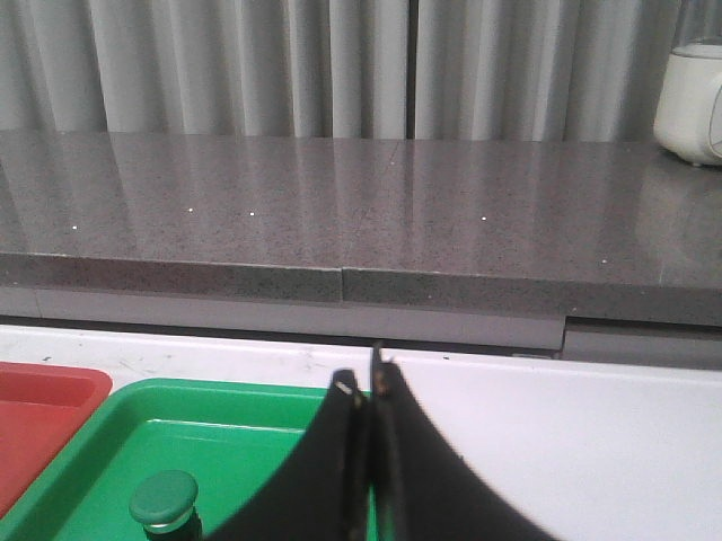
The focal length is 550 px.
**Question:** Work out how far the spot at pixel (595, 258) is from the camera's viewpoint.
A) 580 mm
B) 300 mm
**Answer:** A

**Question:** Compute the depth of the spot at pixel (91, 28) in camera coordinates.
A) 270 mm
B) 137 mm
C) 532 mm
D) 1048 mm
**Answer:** D

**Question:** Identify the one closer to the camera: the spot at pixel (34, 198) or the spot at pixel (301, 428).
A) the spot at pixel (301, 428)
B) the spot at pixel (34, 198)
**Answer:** A

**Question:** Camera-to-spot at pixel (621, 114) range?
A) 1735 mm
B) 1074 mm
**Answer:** B

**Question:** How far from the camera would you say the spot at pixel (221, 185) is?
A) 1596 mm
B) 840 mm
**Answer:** B

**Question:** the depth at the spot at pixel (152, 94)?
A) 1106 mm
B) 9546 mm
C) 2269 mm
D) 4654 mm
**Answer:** A

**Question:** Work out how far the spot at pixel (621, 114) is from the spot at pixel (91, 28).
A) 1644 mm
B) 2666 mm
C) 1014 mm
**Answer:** C

